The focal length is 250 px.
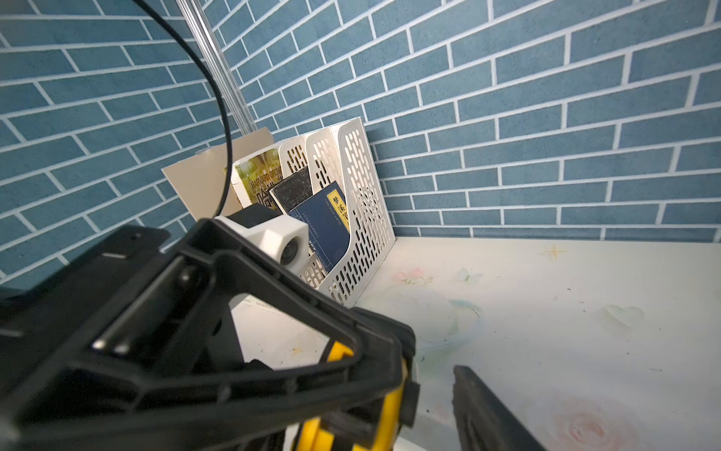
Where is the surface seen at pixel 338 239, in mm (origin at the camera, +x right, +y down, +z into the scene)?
(-49, 10, 493)

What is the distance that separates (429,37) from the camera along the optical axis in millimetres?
412

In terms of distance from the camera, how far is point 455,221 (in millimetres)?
569

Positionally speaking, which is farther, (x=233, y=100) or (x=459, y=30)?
(x=233, y=100)

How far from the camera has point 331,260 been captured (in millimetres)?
477

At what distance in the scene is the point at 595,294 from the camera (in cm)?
35.3

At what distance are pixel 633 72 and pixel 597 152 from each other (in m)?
0.099

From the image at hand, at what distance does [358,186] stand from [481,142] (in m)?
0.234

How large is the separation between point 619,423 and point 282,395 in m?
0.342

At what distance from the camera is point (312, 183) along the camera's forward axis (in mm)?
495

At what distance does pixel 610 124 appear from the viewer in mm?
364

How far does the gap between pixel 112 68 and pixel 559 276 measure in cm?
88.8

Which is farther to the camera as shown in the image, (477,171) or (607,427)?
(477,171)

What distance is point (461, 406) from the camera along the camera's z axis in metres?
0.086

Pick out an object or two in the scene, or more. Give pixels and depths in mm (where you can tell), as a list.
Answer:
- black-and-yellow tape measure (389, 413)
- cream perforated file organiser (350, 203): 469 mm

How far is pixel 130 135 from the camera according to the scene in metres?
0.523

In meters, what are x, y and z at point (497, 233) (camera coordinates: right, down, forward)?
(0.281, -0.002, 0.536)

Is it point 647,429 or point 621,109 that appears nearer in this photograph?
point 647,429
